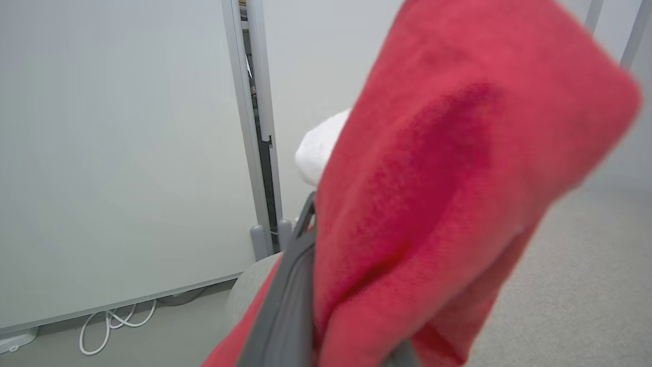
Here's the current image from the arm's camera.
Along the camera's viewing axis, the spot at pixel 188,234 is 0.715 meters out.
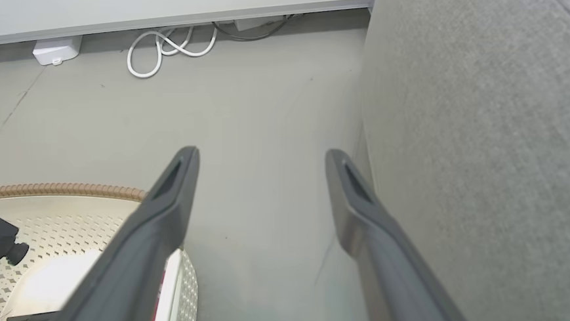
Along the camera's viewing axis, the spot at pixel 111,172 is 0.508 meters out.
